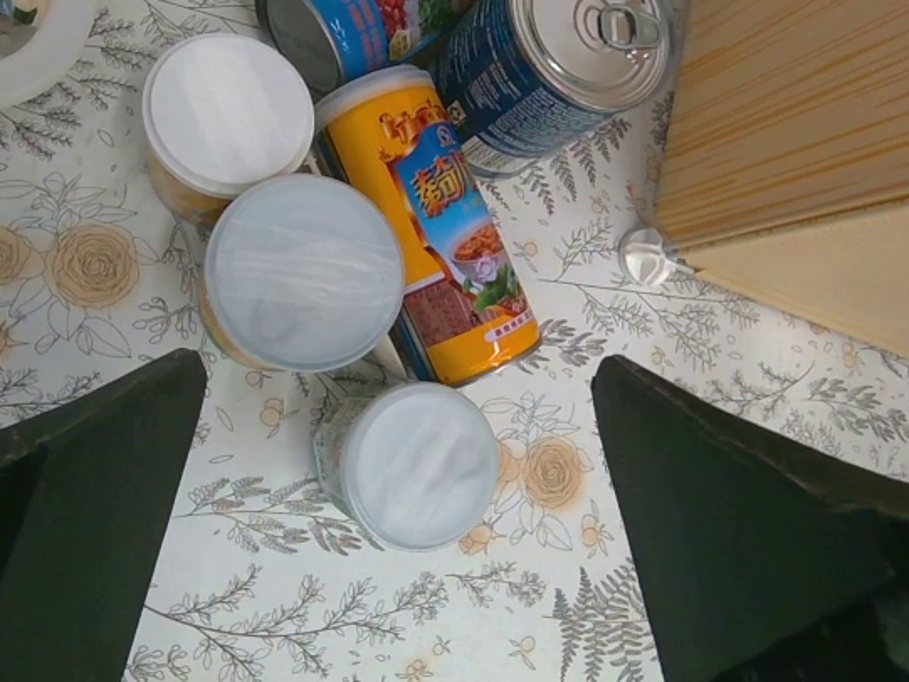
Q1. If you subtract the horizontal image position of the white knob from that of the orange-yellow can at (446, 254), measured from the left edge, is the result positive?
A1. no

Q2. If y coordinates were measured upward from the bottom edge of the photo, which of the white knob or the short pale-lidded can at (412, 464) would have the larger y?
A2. the white knob

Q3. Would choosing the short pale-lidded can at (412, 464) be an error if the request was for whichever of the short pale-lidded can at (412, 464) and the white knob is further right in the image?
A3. yes

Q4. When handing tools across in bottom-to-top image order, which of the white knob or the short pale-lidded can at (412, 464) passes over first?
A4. the short pale-lidded can

